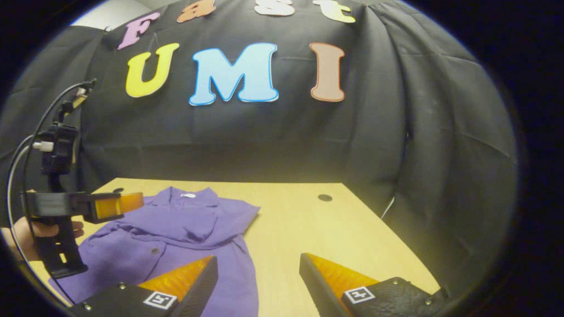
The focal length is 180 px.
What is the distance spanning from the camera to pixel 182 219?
33.8 centimetres

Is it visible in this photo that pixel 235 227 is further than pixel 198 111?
No

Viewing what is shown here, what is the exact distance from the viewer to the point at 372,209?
734 millimetres

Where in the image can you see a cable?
(12, 175)

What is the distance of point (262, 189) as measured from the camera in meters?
0.62

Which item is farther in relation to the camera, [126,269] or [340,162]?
[340,162]

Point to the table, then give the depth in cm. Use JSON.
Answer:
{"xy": [342, 233], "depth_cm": 37.5}

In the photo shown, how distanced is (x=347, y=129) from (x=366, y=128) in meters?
0.08

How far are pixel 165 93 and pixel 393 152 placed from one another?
1007 mm

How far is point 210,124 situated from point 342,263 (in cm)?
65.6

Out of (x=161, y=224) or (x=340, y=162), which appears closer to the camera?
(x=161, y=224)

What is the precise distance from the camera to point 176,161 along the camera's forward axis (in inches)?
25.84

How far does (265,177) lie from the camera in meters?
0.72

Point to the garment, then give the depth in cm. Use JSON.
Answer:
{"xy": [177, 233], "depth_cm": 28.9}

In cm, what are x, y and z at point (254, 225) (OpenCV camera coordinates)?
(-6.3, 18.2, 39.5)

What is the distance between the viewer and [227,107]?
2.039 ft

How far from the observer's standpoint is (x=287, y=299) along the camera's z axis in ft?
0.63

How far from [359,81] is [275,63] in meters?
0.36

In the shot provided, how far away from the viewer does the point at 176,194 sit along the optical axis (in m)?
0.48

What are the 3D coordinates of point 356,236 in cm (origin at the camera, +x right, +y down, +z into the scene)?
(18.9, 20.3, 36.2)
